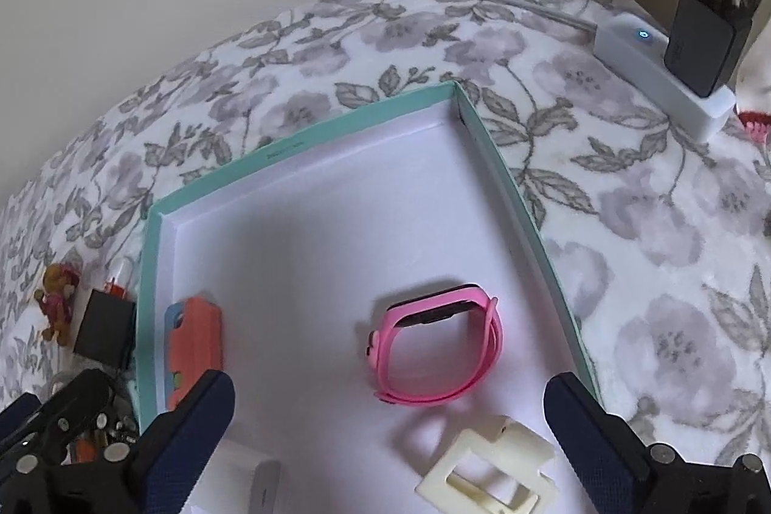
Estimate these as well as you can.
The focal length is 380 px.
### Which is nearer the right edge of the frame, the white power strip or the pink watch?
the white power strip

### Suppose the photo is turned upside down. Does the white power strip end up nearer the bottom than the pink watch?
yes

### Sweeping your eyes across the image from left to right, which do you reach first, the white power strip or the pink watch?
the pink watch

### If y coordinates were measured upward from the bottom edge of the photo, which of the white power strip or the pink watch would have the larger y?
the white power strip

